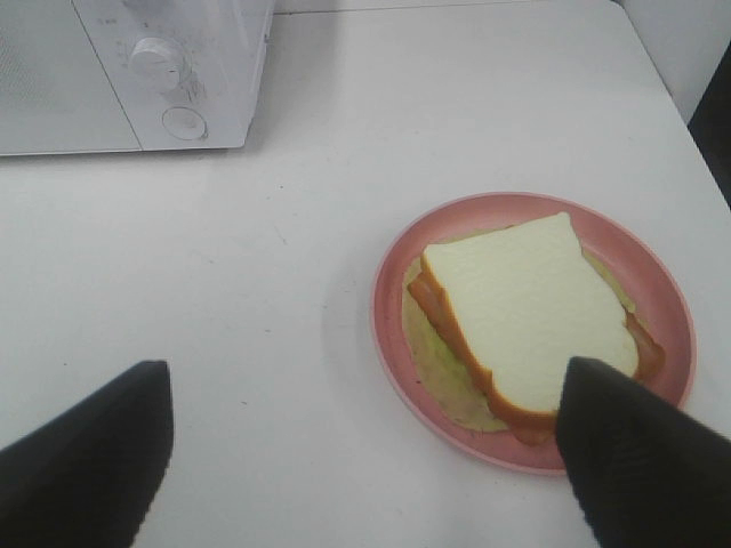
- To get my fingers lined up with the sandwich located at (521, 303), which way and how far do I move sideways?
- Right 102 mm.
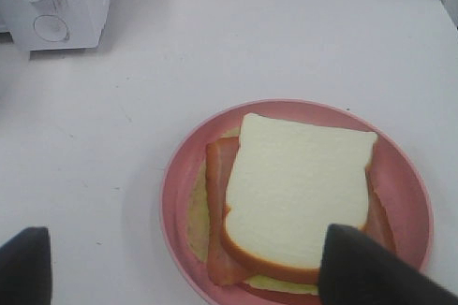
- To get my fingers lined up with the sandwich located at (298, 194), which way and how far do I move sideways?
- Right 87 mm.
